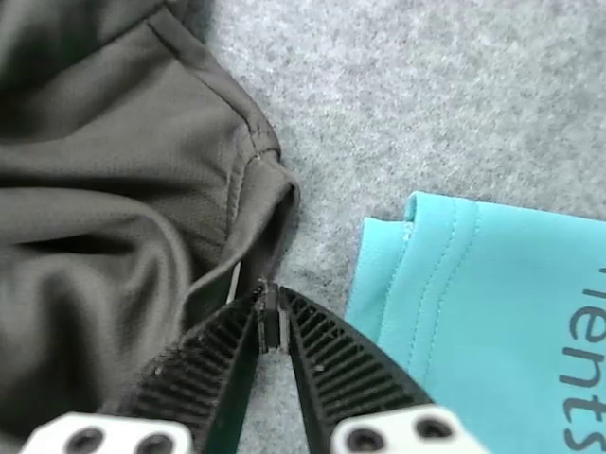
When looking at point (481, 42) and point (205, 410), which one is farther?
point (481, 42)

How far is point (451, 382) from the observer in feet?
0.422

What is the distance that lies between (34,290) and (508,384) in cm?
13.9

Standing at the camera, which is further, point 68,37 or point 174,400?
point 68,37

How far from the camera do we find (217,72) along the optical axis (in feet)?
0.432

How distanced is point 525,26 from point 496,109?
27 mm

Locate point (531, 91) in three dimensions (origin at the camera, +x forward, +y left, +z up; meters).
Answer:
(0.136, -0.075, 0.041)

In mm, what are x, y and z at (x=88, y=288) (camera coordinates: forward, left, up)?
(120, 57, -19)

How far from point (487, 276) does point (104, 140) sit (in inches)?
4.70

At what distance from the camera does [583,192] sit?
5.32 inches

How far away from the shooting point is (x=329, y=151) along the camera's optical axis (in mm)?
138

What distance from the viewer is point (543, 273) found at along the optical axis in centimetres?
12.6

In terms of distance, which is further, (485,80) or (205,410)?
(485,80)

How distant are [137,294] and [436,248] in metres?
0.086

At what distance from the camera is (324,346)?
0.096 metres

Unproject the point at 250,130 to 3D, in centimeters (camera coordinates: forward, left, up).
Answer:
(12.8, 1.3, 2.7)

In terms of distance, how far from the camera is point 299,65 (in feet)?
0.451

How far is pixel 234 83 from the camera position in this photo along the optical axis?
5.15 inches

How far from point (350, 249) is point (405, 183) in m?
0.027

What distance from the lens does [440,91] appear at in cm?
13.7

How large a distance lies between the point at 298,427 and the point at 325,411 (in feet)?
0.219
